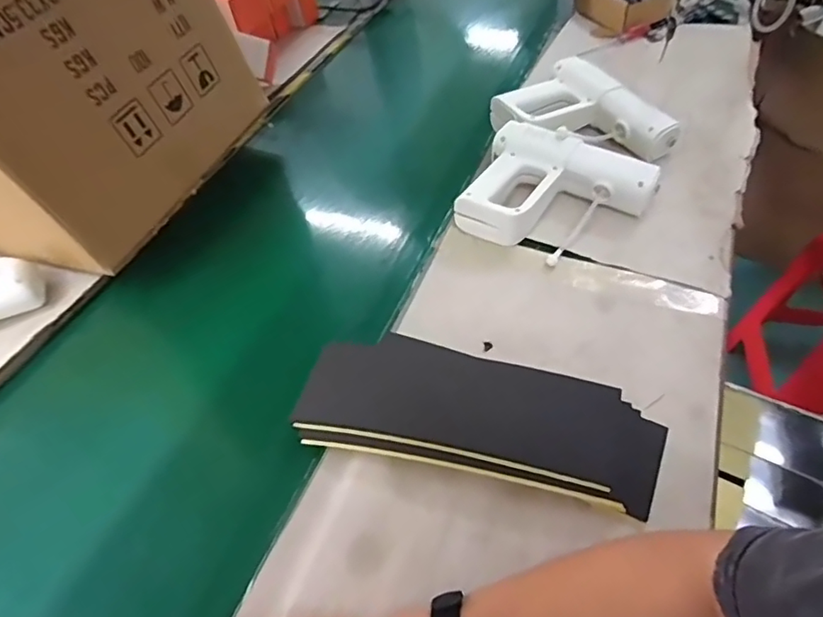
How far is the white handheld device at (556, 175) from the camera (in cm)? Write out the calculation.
Edge pixels: (461, 193), (655, 193)
Actual span ≈ 24.1 cm
Apparent span = 655 − 461 = 194 px
Focal length ≈ 520 px
Depth = focal length × actual span / apparent span = 520 × 24.1 / 194 = 64.6 cm
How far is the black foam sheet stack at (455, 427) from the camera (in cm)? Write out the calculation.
Edge pixels: (307, 379), (662, 460)
Actual span ≈ 33.8 cm
Apparent span = √((662 − 307)² + (460 − 379)²) = 364 px
Depth = focal length × actual span / apparent span = 520 × 33.8 / 364 = 48.3 cm
